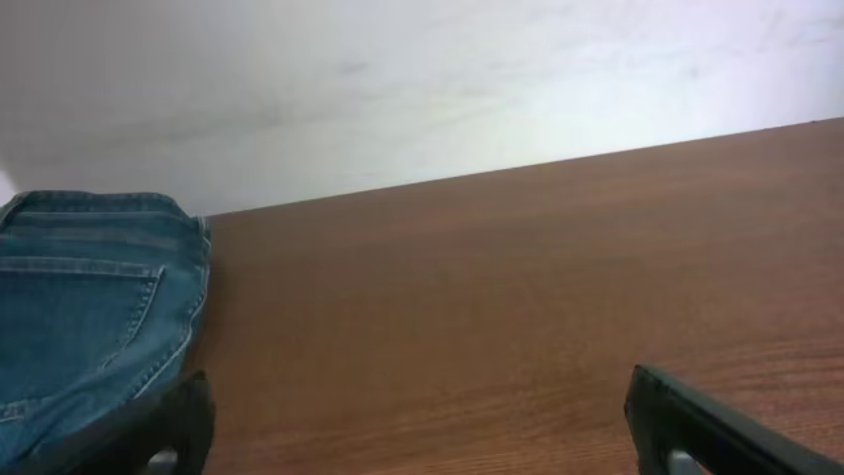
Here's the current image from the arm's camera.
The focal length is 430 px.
[request] Would pushing the stitched pocket near (x=74, y=301) toward the gripper mean moving it leftward in the camera's view?
[reply] No
[request] To tow the stitched pocket near (x=74, y=301) closer to the centre of the photo, which side of it should the rope be tied to, right or left?
[reply] Right
